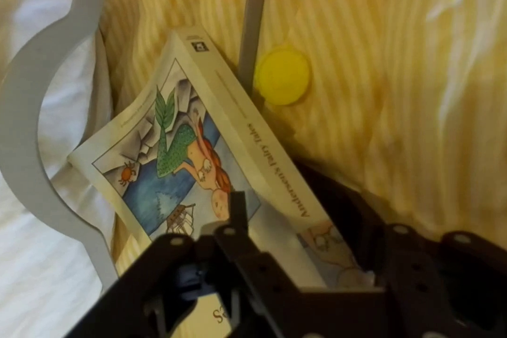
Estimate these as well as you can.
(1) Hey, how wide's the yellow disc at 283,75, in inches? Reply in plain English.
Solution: For the yellow disc at 283,75, the width is 1.3 inches.
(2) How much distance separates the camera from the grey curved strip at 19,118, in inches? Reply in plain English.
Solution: The camera sees the grey curved strip at 19,118 at a depth of 6.8 inches.
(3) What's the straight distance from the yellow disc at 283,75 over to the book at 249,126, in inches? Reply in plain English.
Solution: Measured in 3D, the distance from the yellow disc at 283,75 to the book at 249,126 is 1.6 inches.
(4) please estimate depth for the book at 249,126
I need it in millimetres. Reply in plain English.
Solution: From the viewpoint of this photo, the book at 249,126 is 173 millimetres away.
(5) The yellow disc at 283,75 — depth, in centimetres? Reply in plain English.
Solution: The yellow disc at 283,75 lies at roughly 19.1 centimetres from the camera.
